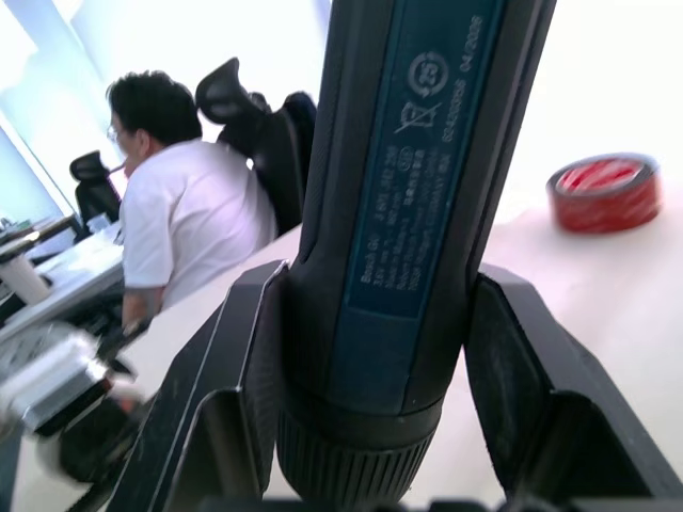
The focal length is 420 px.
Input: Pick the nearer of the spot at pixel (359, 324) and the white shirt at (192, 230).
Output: The spot at pixel (359, 324)
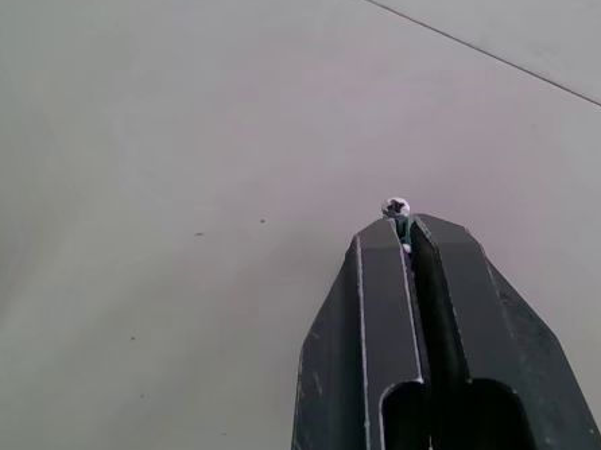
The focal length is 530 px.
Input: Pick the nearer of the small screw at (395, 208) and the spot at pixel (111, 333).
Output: The small screw at (395, 208)
